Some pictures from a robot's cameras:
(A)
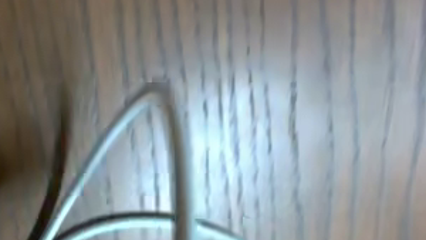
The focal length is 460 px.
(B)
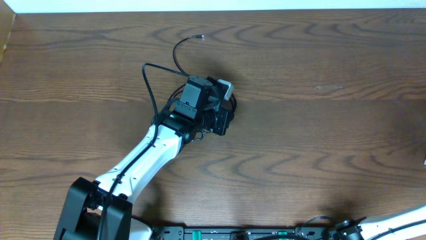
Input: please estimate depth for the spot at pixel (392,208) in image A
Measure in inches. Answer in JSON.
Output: {"estimate_in": 7.4}
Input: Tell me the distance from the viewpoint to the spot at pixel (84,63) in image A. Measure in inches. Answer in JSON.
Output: {"estimate_in": 4.6}
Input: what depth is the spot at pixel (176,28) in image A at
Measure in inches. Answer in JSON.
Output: {"estimate_in": 5.0}
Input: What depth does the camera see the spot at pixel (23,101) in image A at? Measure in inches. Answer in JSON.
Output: {"estimate_in": 4.4}
